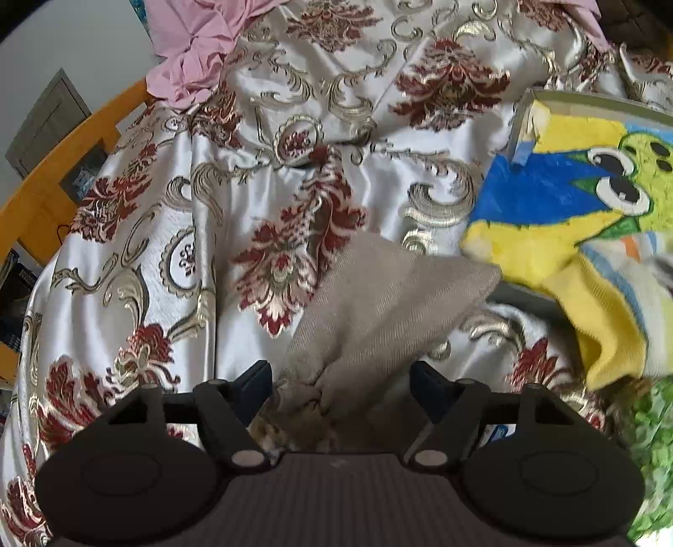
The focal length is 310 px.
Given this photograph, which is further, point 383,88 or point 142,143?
point 142,143

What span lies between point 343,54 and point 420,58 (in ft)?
0.387

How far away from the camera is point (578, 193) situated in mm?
194

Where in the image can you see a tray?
[589,99]

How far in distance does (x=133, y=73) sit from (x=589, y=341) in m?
1.330

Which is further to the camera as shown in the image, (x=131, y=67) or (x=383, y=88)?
(x=131, y=67)

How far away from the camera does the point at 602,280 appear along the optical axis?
122mm

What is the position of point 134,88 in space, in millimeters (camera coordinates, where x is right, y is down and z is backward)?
(-459, -453, -467)

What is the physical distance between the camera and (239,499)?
0.043 metres

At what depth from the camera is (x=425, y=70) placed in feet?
0.935

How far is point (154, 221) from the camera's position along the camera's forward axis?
0.253m

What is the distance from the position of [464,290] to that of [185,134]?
381mm

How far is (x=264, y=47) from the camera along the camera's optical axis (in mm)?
398

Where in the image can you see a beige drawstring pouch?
(391, 303)

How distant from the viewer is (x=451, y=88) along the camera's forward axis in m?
0.293

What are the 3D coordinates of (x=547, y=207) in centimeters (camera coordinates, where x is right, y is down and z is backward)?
(16.4, -6.7, -20.1)

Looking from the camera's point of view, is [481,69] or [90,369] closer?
[90,369]

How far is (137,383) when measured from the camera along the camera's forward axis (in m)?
0.178

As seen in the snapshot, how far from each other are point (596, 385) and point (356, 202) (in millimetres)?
230
